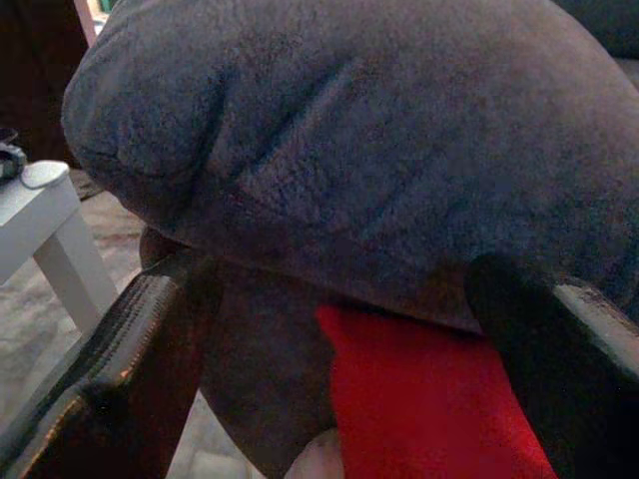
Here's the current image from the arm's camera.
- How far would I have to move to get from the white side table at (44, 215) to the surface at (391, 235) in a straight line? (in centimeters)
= 44.1
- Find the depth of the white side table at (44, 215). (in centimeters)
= 42.7
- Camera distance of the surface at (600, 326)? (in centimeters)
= 6.3
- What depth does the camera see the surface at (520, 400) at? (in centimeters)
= 8.2
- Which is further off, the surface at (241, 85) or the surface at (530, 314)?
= surface at (241, 85)
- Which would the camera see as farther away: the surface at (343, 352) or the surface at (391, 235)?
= surface at (343, 352)
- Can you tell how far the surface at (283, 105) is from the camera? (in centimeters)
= 10.6
